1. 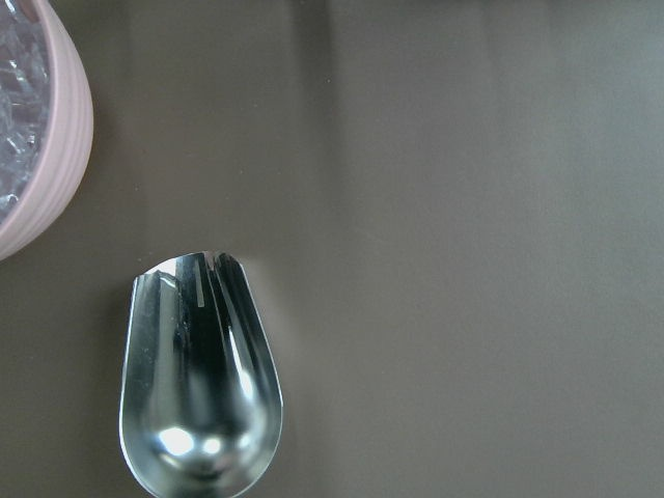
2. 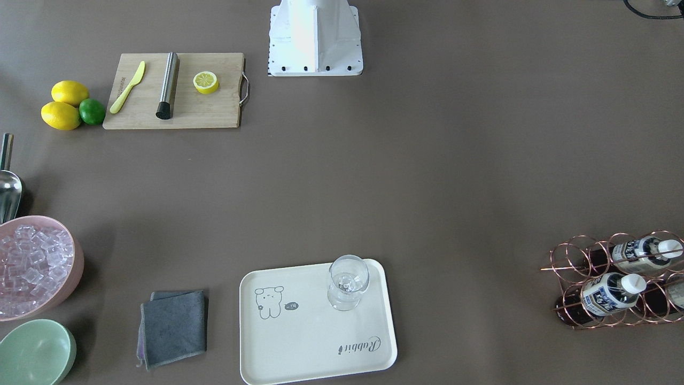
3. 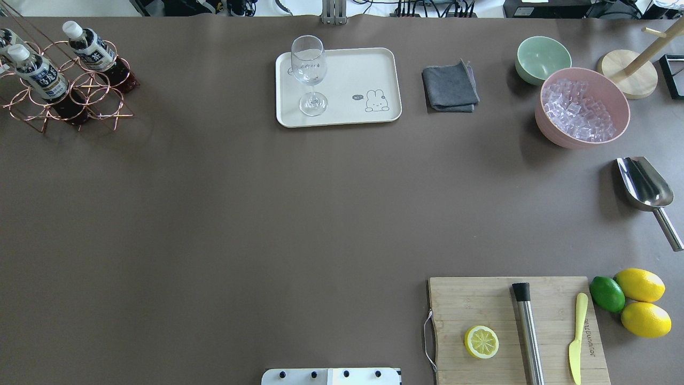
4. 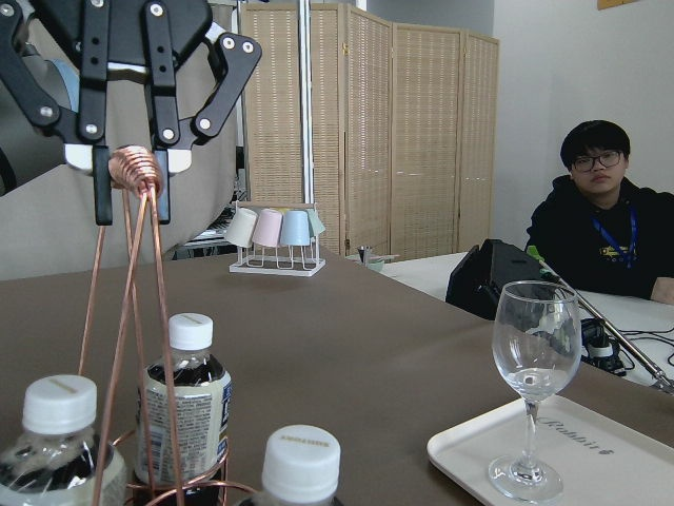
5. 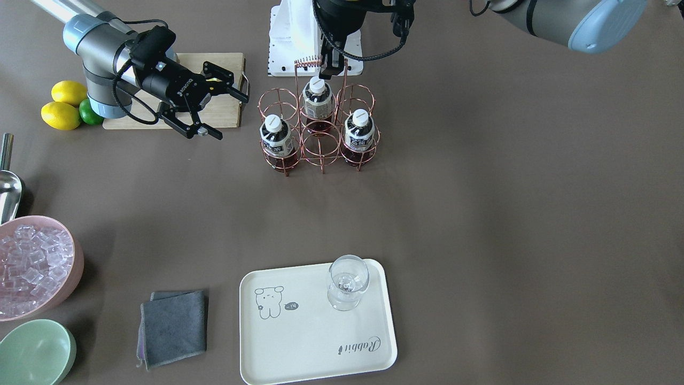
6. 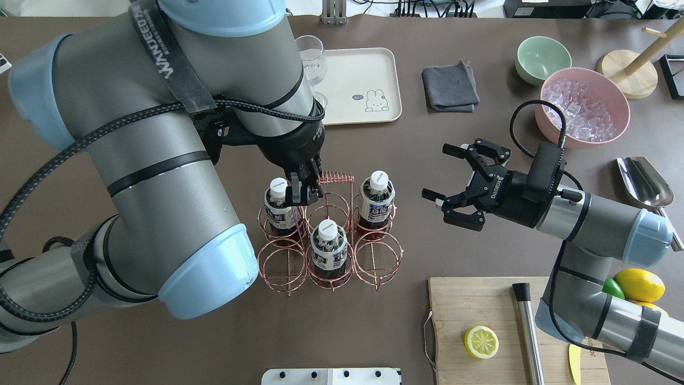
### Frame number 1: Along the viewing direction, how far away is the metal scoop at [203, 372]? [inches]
approximately 11.6 inches

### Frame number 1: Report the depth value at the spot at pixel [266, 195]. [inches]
approximately 12.5 inches

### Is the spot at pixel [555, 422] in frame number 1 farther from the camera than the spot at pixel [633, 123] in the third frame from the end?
nope

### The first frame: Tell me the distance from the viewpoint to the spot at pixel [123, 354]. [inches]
approximately 12.6 inches

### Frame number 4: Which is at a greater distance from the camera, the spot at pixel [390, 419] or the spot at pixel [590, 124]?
the spot at pixel [590, 124]

